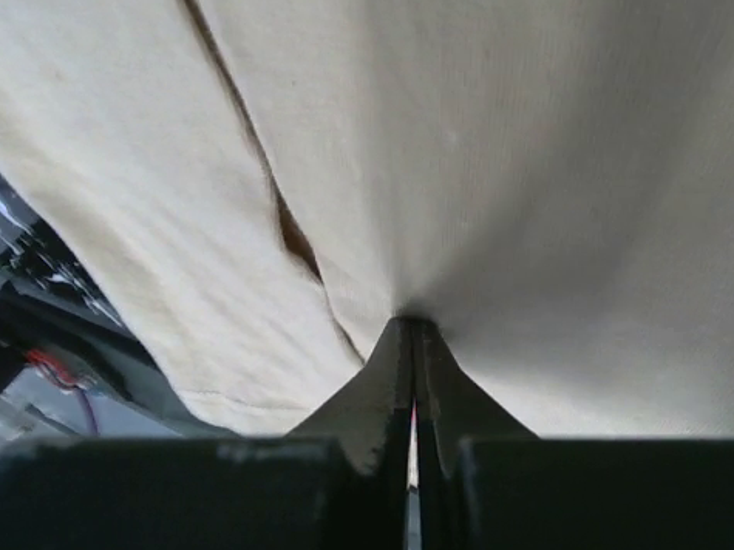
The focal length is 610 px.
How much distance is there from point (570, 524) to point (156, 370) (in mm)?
326

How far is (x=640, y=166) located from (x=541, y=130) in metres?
0.015

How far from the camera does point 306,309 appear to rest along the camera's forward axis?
17.0 centimetres

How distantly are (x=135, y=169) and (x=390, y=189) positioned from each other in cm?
7.7

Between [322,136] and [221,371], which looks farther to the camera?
[221,371]

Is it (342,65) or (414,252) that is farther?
(414,252)

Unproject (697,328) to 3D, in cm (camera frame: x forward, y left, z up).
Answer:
(10.2, -5.8, -0.9)

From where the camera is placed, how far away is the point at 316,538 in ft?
0.107

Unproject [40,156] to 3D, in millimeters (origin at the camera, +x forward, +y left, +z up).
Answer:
(177, 92, 34)

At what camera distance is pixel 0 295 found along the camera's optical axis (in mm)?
366

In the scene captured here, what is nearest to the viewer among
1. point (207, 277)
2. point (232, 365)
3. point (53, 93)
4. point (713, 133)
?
point (713, 133)

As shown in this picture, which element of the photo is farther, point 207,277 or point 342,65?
point 207,277

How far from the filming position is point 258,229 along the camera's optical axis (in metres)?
0.149

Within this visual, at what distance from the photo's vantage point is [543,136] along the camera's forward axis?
3.45 inches

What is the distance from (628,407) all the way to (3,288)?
0.348 meters

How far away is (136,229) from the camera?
18.4cm

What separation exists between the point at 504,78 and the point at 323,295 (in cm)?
8.9

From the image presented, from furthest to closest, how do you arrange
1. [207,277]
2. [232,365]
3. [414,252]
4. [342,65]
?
[232,365]
[207,277]
[414,252]
[342,65]

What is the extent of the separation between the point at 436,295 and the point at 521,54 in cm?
6.4

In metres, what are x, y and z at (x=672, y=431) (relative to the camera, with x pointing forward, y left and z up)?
(0.129, -0.068, -0.035)

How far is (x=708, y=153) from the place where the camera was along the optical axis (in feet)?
0.249

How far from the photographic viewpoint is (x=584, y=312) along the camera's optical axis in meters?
0.114

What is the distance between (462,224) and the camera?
11.1cm
